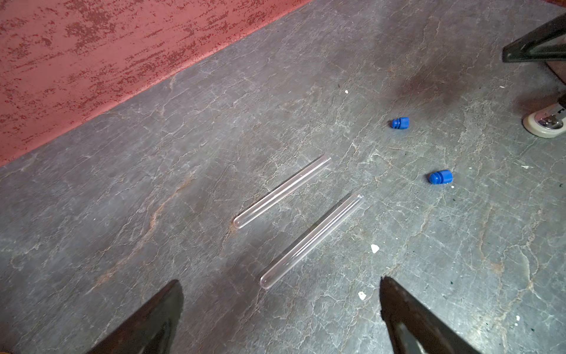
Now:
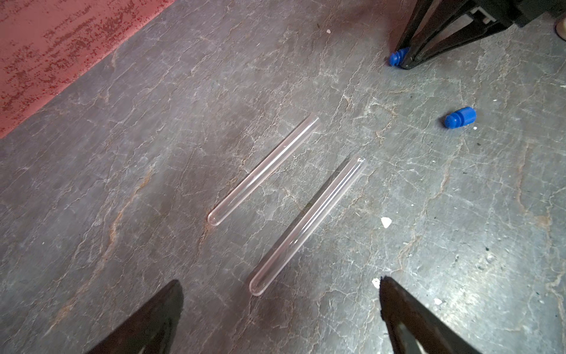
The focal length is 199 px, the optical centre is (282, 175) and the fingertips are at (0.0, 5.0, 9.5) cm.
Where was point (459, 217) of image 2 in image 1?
[432, 254]
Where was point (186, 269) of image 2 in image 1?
[209, 259]
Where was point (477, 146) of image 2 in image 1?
[452, 201]
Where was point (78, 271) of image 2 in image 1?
[120, 247]
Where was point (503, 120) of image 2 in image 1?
[474, 184]
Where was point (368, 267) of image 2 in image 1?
[356, 282]
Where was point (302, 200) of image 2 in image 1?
[309, 220]
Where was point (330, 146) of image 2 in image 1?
[337, 181]
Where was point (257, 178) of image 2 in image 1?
[276, 197]
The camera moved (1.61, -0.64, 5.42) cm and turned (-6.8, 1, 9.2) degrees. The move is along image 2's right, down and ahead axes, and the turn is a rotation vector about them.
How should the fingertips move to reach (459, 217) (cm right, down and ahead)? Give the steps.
In image 1: (432, 254)
Lens distortion: small
With the camera's turn undone = (432, 254) rotated by (6.8, -1, -9.2) degrees = (430, 204)
Shift in x = 430 - 459 = -29 px
Pixels from centre = 430 - 282 = 148 px
Depth = (focal length * move right - pixels from centre * move ahead) / shift = (199 * 1.61 - 148 * 5.42) / (-29) = (320.39 - 802.16) / (-29) = -481.77 / (-29) = 16.6 cm
Right of the camera ~ 14.9 cm
Down from the camera ~ 3.3 cm
From the fingertips = (right, down, depth) - fingertips = (14.9, 3.3, 16.6) - (0.0, 5.0, 9.5) = (14.9, -1.7, 7.1) cm
Would closing now pinch that exact spot? no
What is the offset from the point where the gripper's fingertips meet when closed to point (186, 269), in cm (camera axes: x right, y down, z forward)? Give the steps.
In image 1: (209, 259)
Lens distortion: small
With the camera's turn undone = (209, 259) rotated by (6.8, -1, -9.2) degrees = (220, 243)
Shift in x = 220 - 186 = 34 px
Pixels from centre = 220 - 282 = -62 px
Depth = (focal length * move right - pixels from centre * move ahead) / shift = (199 * 1.61 - (-62) * 5.42) / 34 = (320.39 - (-336.04)) / 34 = 656.43 / 34 = 19.3 cm
Right of the camera ~ -9.3 cm
Down from the camera ~ 8.5 cm
From the fingertips = (right, down, depth) - fingertips = (-9.3, 8.5, 19.3) - (0.0, 5.0, 9.5) = (-9.3, 3.5, 9.8) cm
Would closing now pinch that exact spot? no
